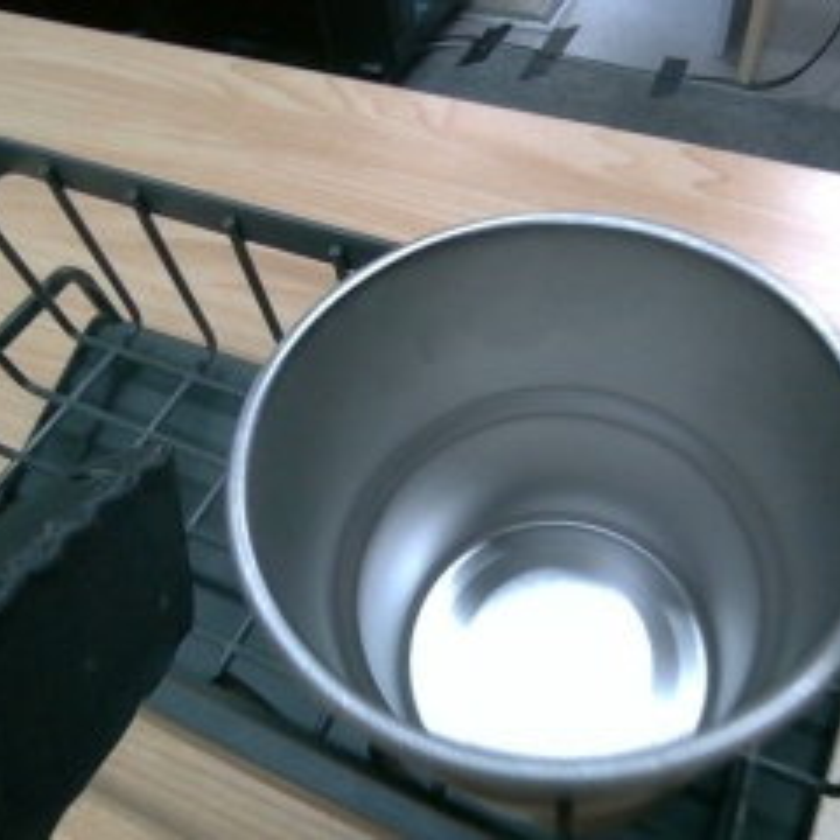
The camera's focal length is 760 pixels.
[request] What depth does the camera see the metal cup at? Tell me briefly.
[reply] Around 13.4 centimetres.
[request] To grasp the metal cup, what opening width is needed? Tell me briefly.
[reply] I'd estimate 7.7 centimetres.
